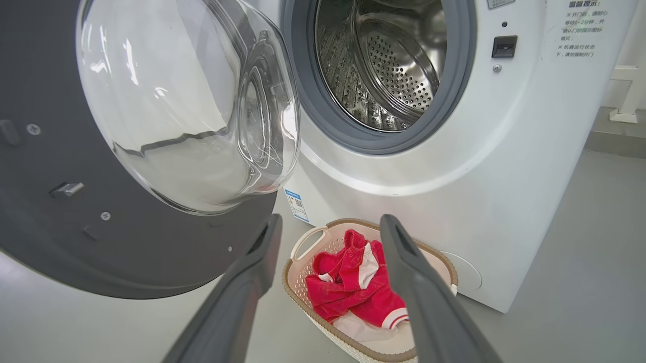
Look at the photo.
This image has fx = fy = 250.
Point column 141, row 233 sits 21.6 cm from the camera.
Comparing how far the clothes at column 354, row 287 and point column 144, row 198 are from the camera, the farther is the clothes at column 354, row 287.
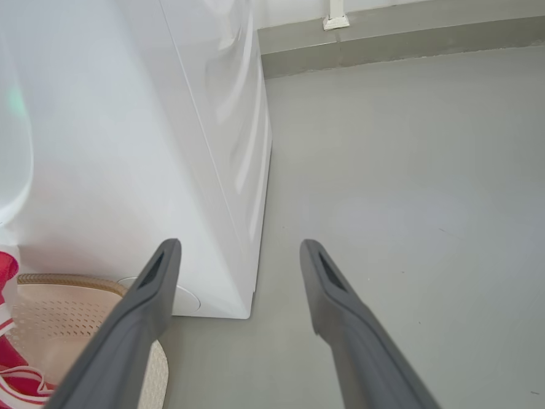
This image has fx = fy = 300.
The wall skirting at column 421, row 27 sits 84.0 cm from the camera.
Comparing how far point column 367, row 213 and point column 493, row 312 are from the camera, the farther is point column 367, row 213.
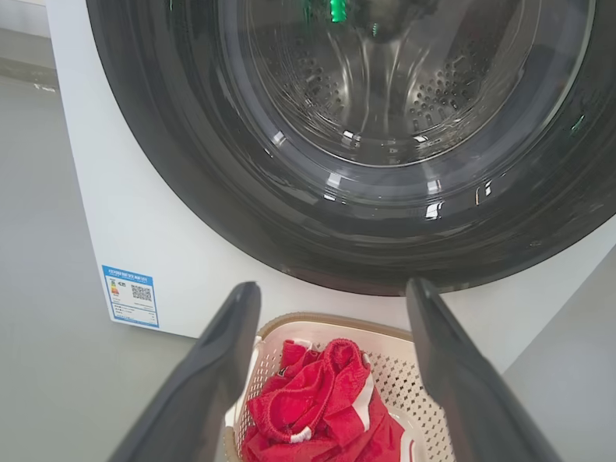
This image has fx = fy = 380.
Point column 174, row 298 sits 52.2 cm from the camera.
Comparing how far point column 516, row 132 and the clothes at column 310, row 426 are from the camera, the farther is the clothes at column 310, row 426.
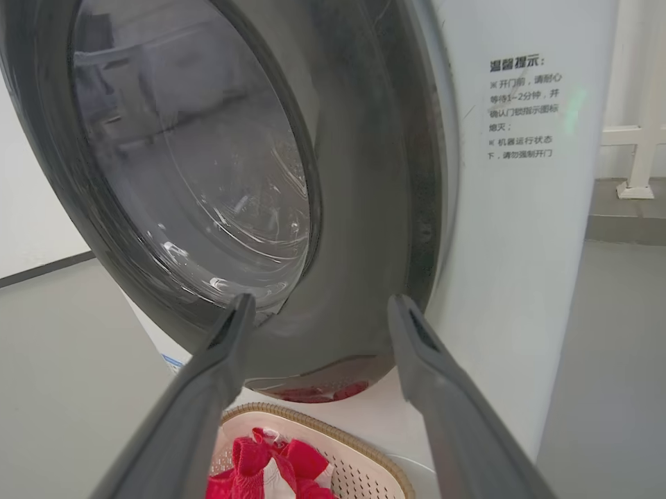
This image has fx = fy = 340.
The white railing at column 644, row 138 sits 81.3 cm from the camera.
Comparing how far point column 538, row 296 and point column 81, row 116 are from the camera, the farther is point column 81, row 116.
